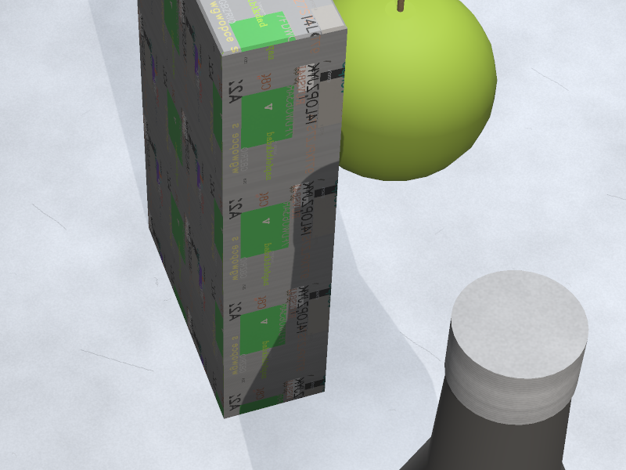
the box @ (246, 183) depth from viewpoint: 0.584 metres
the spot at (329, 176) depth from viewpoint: 0.595 metres
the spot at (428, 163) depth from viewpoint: 0.720 metres
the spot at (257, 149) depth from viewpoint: 0.574 metres
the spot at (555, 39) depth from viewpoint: 0.809 metres
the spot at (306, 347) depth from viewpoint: 0.659 metres
